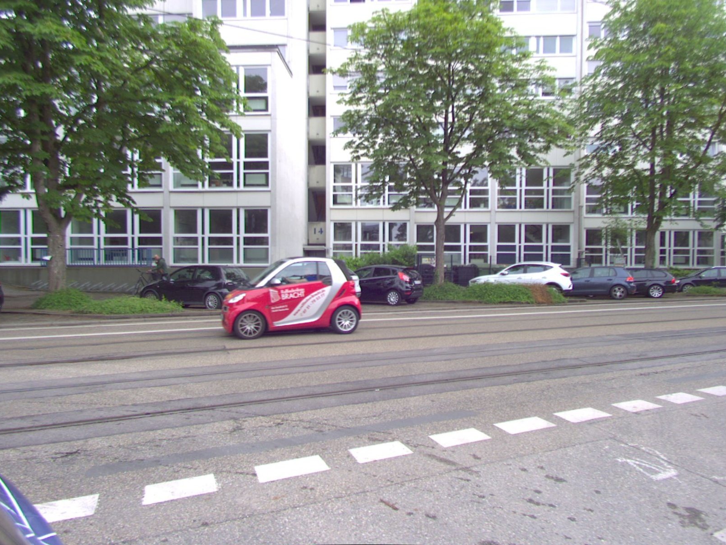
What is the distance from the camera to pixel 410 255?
2404cm

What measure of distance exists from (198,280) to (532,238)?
25443mm

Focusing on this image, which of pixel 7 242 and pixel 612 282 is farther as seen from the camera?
pixel 7 242

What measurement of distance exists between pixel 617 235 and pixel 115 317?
30.2 meters

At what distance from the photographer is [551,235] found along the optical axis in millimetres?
30216

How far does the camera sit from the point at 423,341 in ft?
27.6

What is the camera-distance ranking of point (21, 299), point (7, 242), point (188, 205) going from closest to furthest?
point (21, 299)
point (188, 205)
point (7, 242)

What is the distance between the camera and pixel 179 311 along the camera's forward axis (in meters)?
12.7

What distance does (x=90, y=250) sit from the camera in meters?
21.6

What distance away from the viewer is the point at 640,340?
851cm

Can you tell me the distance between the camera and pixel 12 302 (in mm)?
16728

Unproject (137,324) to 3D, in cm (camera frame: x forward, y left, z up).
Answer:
(1117, 552, -125)

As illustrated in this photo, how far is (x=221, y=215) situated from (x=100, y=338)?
61.0 feet

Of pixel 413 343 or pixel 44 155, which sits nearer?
pixel 413 343

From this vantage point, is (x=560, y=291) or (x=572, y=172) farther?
(x=572, y=172)

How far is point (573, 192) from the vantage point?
89.3ft

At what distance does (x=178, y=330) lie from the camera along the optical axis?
980cm

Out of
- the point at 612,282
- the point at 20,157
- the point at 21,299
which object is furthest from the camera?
the point at 612,282

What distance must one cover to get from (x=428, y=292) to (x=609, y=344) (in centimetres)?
1084

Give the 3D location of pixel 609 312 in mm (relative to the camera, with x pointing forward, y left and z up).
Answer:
(13971, -7672, -1211)

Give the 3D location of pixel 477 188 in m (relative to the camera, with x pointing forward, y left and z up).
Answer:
(30.57, -7.76, 5.53)

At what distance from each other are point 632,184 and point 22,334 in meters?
27.1

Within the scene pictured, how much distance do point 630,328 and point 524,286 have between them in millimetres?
7416
